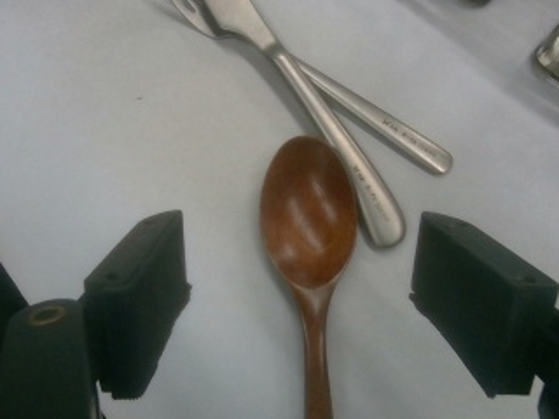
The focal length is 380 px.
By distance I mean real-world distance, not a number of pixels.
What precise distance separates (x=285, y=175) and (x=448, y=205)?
0.078 metres

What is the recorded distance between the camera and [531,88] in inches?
7.74

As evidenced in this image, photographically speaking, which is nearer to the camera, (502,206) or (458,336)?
(458,336)

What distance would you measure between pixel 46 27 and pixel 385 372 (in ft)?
0.821

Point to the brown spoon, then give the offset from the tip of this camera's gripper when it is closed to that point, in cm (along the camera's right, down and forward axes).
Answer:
(310, 213), offset (0.8, -0.5, 4.7)

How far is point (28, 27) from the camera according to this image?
209 millimetres

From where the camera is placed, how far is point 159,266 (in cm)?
8.0

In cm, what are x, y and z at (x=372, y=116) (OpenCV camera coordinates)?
(4.6, -4.6, 18.8)

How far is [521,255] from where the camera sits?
171 millimetres

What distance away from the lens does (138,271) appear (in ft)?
0.235

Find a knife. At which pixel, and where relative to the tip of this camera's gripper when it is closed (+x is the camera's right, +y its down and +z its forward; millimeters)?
[324,114], offset (17, -52, 69)

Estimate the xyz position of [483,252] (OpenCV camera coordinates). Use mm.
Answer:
(41, 9, 78)

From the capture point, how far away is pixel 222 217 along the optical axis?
17.6 cm

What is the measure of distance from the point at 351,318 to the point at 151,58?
16.8cm

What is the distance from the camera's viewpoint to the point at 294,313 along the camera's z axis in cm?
16.3

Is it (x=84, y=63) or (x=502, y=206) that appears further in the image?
(x=84, y=63)

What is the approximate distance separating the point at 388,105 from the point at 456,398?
136 millimetres

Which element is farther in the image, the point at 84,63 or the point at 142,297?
the point at 84,63

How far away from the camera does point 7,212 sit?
0.578 ft
